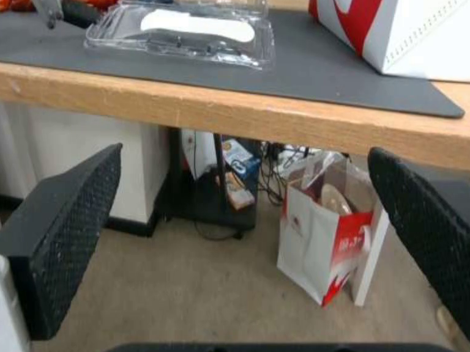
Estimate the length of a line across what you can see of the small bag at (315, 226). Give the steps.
Real size ≈ 29.5 cm
Endpoints: (280, 219), (369, 237)
Size in the image = sqrt((369 - 280)^2 + (237 - 219)^2) = 91 px
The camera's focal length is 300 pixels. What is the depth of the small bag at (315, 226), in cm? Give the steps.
Depth = focal length * real size / size in the image = 300 * 29.5 / 91 = 97.3 cm
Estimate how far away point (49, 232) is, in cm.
7.0
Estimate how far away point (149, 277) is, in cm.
113.3
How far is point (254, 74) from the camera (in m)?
0.289
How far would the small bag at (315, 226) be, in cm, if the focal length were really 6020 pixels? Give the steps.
Depth = focal length * real size / size in the image = 6020 * 29.5 / 91 = 1951.5 cm
